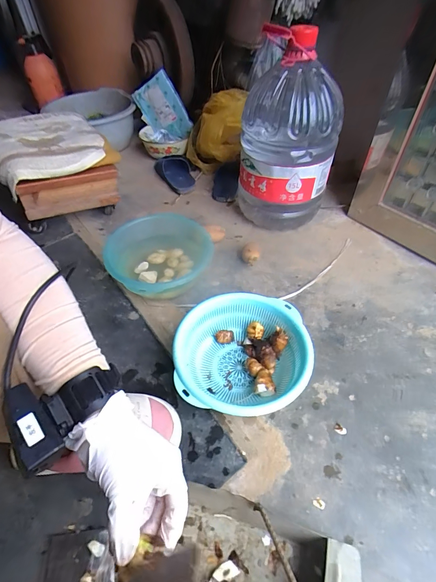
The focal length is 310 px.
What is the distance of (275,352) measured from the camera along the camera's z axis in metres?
0.59

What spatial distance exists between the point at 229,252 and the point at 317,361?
358 millimetres

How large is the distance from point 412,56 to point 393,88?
0.20 m

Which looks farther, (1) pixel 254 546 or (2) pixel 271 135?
(2) pixel 271 135

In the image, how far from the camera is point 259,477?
18.84 inches

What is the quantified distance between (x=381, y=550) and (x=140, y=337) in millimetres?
501

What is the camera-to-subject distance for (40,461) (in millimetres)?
244

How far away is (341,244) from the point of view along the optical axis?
829 millimetres

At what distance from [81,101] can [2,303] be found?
1.34 metres

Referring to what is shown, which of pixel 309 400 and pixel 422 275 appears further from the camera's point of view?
pixel 422 275

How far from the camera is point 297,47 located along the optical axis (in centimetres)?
60.7

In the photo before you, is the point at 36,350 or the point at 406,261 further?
the point at 406,261

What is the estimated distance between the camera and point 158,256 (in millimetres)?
744

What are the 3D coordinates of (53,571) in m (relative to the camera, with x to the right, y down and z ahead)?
(-0.208, 0.355, 0.397)

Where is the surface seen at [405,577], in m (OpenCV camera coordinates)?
(0.243, 0.371, 0.406)

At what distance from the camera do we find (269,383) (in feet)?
1.80

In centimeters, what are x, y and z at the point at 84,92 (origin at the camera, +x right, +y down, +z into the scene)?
(-54.3, -80.3, 127.2)

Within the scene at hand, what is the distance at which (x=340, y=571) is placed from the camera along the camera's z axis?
358 millimetres

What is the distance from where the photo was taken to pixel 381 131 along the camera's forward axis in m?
0.79

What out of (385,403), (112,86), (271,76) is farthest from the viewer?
(112,86)

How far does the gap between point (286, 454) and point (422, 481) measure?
0.21 meters

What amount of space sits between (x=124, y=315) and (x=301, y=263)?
44.3 centimetres

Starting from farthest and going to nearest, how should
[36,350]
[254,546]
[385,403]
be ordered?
1. [385,403]
2. [254,546]
3. [36,350]
